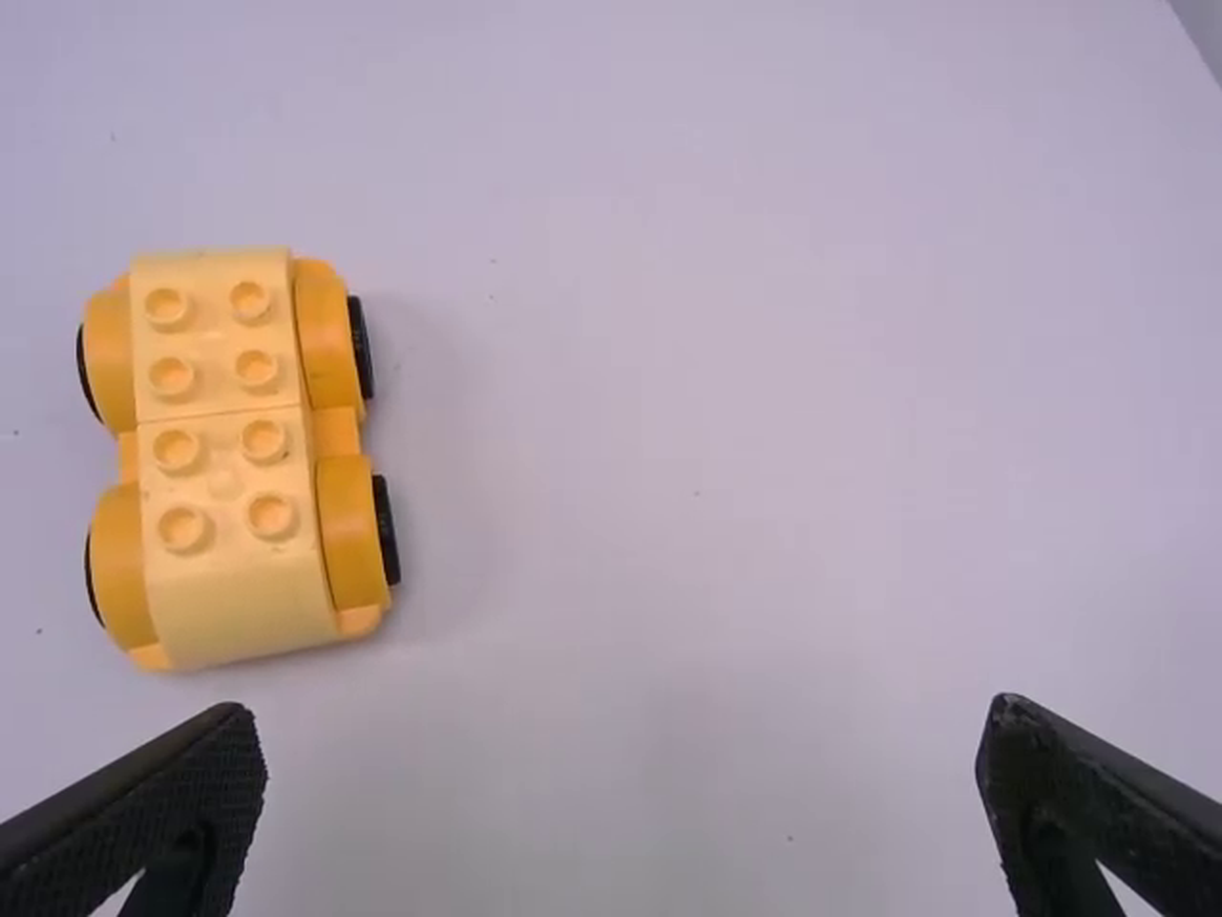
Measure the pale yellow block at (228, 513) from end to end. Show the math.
Actual size ≈ 5.1 cm
Edge pixels: (214, 414), (250, 656)
Size in the image = √((250 - 214)² + (656 - 414)²) = 245 px
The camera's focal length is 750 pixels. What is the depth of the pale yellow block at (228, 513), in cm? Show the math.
Depth = focal length · actual size / size in the image = 750 · 5.1 / 245 = 15.6 cm
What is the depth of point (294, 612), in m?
0.152
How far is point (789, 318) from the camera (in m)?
0.240
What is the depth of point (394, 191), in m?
0.222
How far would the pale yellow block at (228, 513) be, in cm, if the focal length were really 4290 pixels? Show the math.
Depth = focal length · actual size / size in the image = 4290 · 5.1 / 245 = 89.3 cm
